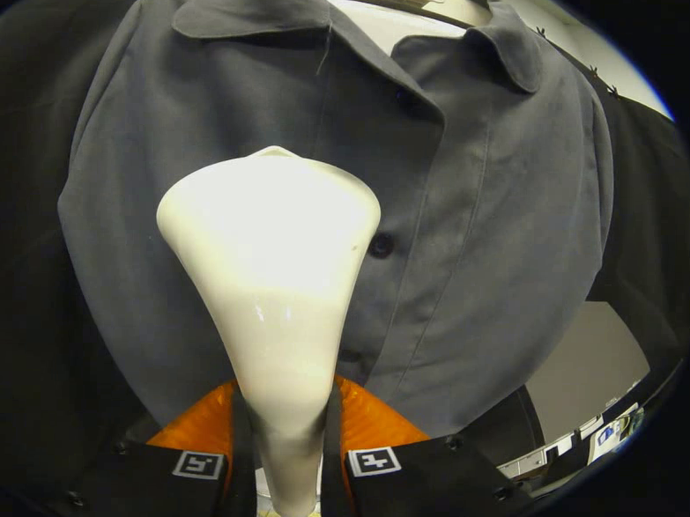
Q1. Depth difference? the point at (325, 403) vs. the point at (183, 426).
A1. 1.4 inches.

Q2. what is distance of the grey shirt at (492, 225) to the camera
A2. 6.7 inches.

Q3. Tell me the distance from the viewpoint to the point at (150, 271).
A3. 6.0 inches.

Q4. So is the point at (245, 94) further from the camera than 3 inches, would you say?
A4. Yes.

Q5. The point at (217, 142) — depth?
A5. 5.3 inches.

